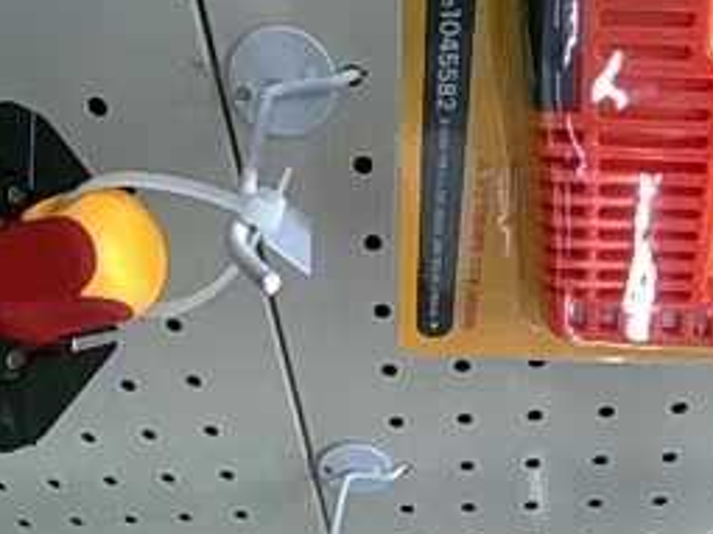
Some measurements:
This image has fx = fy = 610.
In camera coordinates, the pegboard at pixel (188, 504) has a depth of 29.6 cm.
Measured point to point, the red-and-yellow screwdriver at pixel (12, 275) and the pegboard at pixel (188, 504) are 21.6 cm apart.
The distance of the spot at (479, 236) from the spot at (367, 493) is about 19.8 cm.
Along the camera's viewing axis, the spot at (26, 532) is 31.5 cm out.
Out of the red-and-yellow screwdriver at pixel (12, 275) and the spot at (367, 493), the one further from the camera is the spot at (367, 493).
